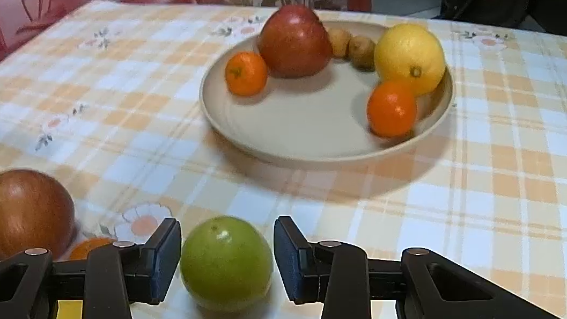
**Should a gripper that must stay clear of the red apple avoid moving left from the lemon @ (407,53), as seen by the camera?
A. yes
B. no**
A

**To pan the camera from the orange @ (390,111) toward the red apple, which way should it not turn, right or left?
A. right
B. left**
A

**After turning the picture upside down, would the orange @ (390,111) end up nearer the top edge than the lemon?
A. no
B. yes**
B

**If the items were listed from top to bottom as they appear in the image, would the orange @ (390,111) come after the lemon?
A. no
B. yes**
B

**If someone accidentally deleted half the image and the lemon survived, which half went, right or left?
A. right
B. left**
B

